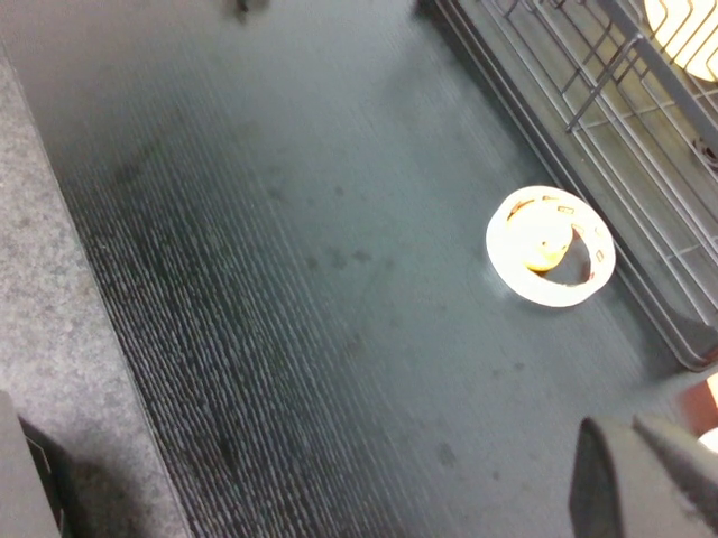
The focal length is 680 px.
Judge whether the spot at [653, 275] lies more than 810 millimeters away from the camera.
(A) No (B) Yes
A
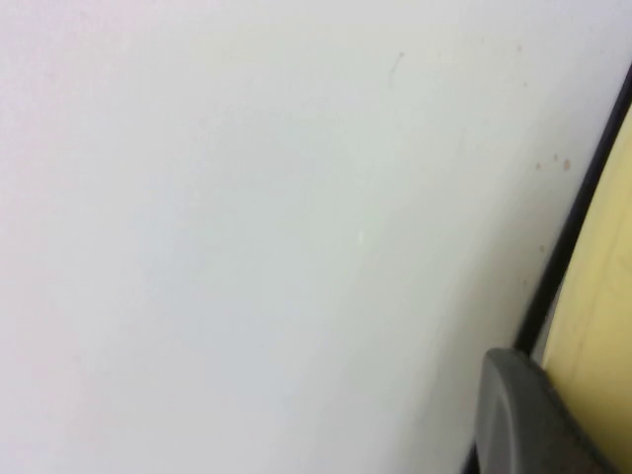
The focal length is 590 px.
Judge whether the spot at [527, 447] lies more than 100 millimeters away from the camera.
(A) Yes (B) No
B
